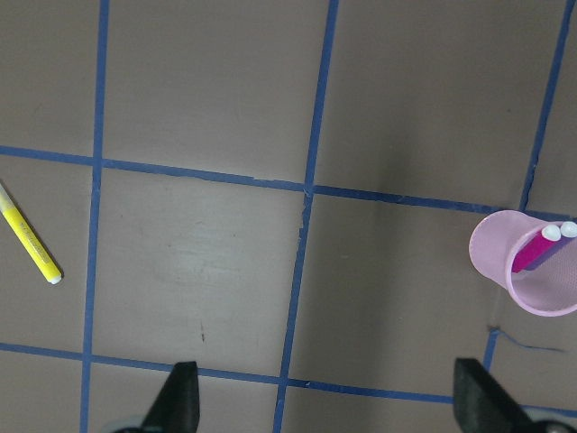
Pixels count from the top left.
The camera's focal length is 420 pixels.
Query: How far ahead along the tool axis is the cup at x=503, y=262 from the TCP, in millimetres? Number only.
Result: 228
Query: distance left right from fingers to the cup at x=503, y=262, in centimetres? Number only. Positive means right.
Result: +18.2
